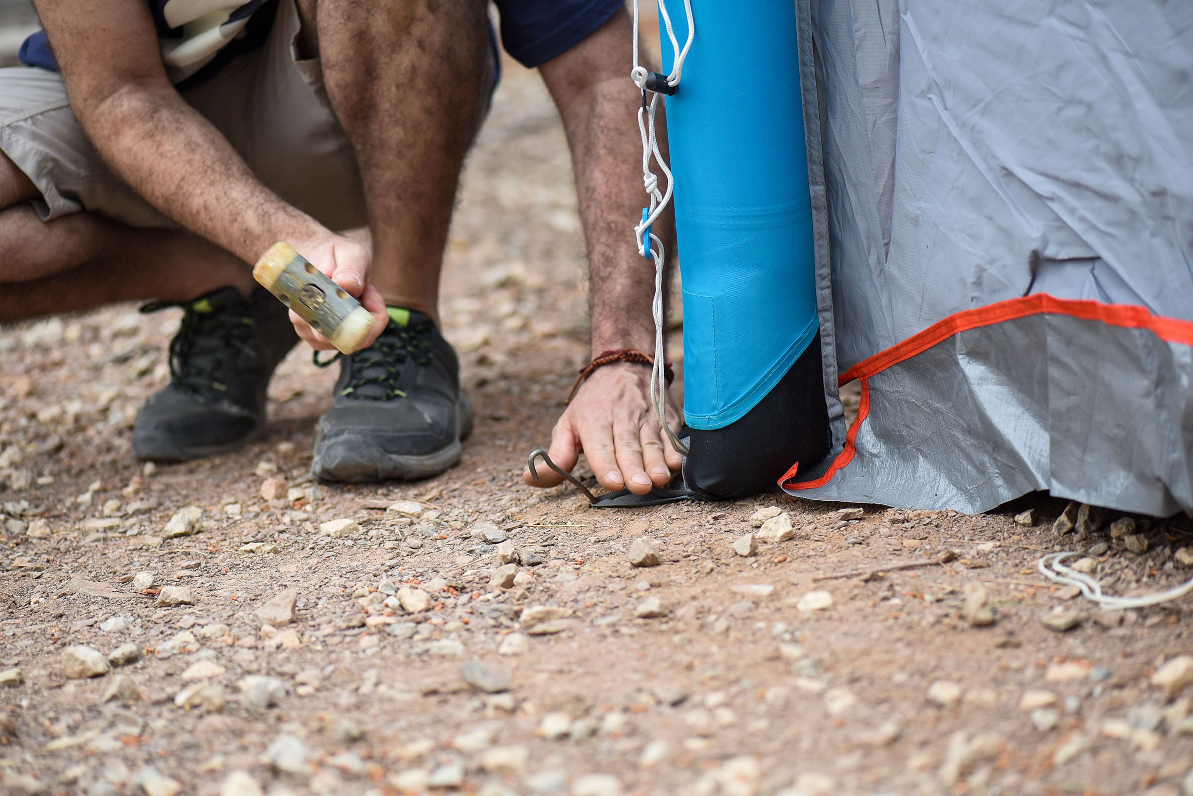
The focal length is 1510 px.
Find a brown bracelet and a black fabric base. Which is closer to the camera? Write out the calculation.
Brown bracelet: pixel (618, 358), depth ~ 131.0 cm
Black fabric base: pixel (764, 436), depth ~ 117.2 cm
Compare the depths: 117.2 < 131.0
Closer: black fabric base
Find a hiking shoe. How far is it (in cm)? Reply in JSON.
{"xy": [395, 406], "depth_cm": 136.7}
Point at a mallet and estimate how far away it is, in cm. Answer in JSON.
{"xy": [314, 297], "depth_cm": 117.9}
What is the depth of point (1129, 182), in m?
1.011
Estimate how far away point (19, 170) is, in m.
1.426
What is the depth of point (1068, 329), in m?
1.037
